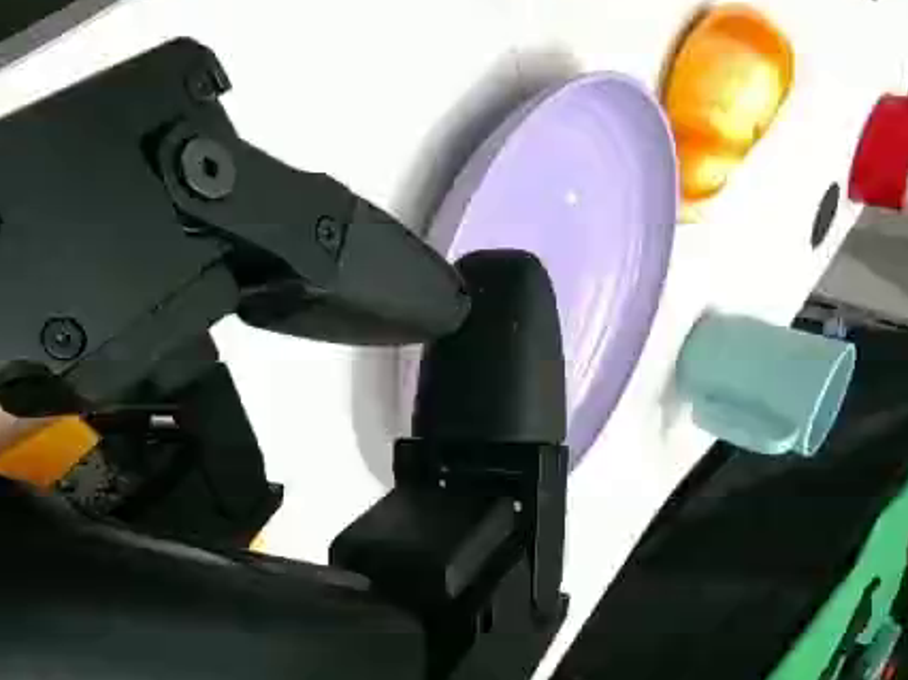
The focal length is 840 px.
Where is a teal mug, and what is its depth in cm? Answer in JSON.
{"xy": [766, 386], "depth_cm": 52.8}
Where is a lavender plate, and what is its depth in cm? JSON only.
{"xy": [572, 184], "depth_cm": 36.0}
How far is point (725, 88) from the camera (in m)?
0.39
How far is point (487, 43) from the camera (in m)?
0.29
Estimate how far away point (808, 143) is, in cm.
60.8
